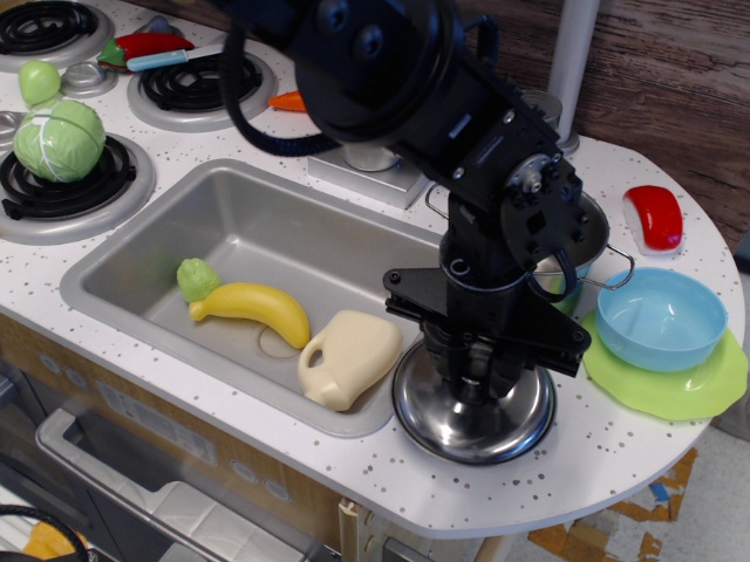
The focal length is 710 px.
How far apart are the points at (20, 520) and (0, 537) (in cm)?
0.9
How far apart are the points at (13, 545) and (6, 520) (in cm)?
1.1
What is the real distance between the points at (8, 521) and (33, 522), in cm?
1.0
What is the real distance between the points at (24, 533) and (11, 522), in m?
0.008
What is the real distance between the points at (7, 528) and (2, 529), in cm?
0.2
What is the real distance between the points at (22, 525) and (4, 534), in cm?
0.7
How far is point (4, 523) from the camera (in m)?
0.269
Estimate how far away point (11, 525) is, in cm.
26.9
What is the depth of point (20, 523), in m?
0.269
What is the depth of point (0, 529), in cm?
26.7
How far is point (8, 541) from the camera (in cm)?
26.4
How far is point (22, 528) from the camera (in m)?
0.267
